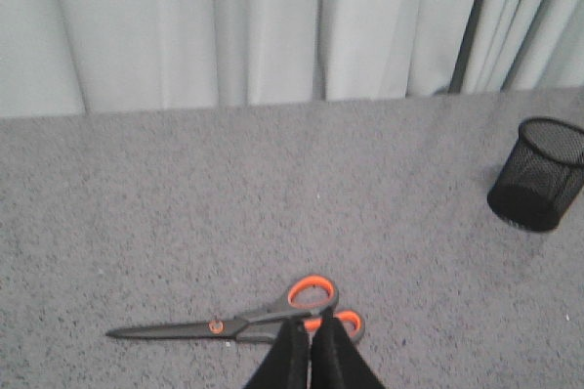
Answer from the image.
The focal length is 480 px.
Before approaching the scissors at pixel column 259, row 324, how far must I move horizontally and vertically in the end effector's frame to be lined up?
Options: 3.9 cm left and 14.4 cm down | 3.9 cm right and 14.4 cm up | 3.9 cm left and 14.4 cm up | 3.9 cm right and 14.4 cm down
3.9 cm left and 14.4 cm down
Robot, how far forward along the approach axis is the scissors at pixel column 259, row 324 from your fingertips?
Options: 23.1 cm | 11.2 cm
23.1 cm
